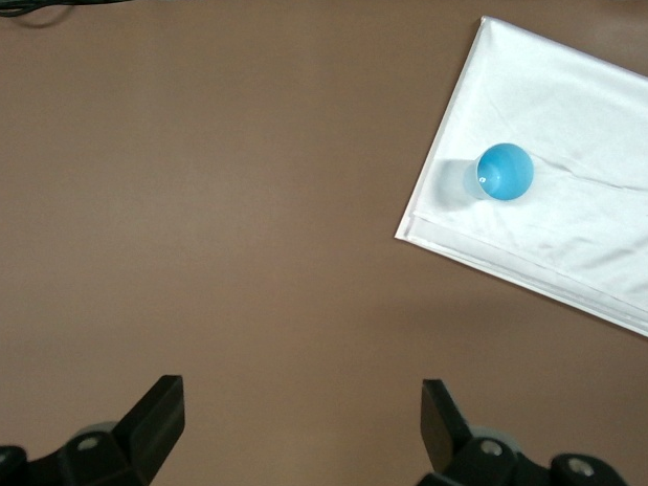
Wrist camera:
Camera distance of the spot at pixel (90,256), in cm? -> 62.1
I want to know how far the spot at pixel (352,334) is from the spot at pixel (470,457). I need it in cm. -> 52.2
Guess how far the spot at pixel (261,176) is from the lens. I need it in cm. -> 61.2
